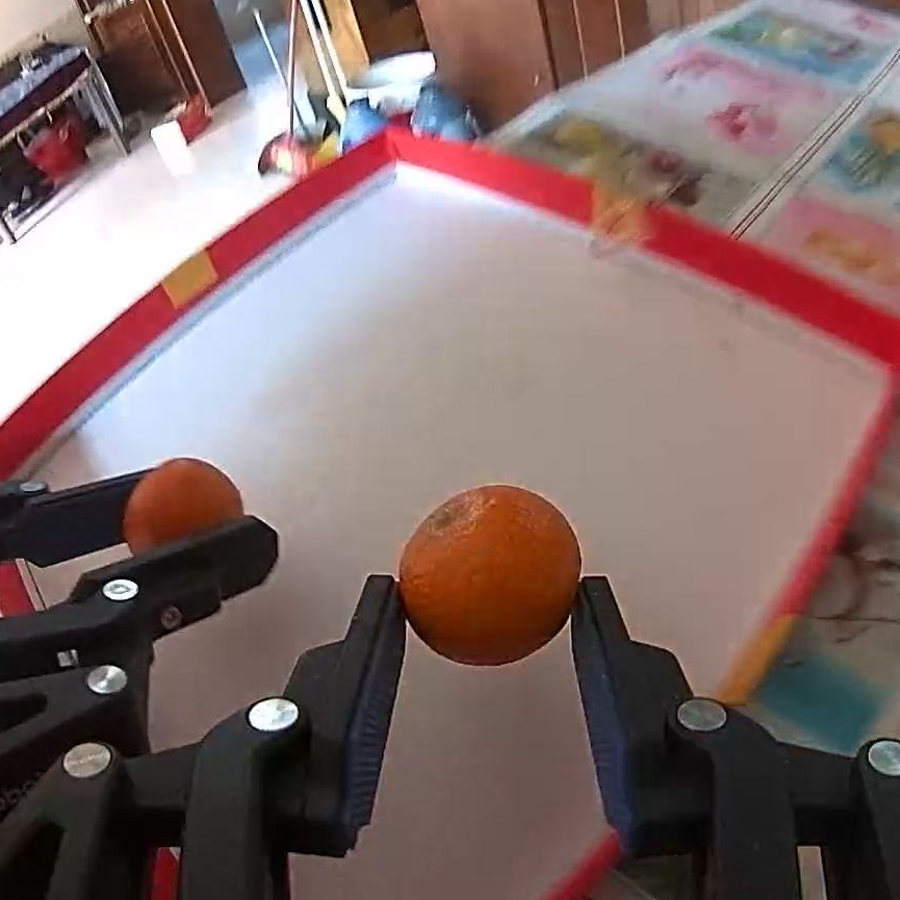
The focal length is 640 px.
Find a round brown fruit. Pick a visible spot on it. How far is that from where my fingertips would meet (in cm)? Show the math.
Where the fingertips would meet: pixel (492, 604), depth ≈ 12.9 cm
Round brown fruit: pixel (491, 567), depth ≈ 10.4 cm
Ahead = object depth - fingertip depth = 10.4 - 12.9 = -2.5 cm
Right of the fingertips ≈ 0.0 cm
Down from the fingertips ≈ -1.4 cm
Total distance = √(ahead² + right² + down²) = √((-2.5)² + 0.0² + (-1.4)²) = 2.9 cm
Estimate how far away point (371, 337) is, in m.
0.234
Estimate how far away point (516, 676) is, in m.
0.151
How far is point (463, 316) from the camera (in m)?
0.233
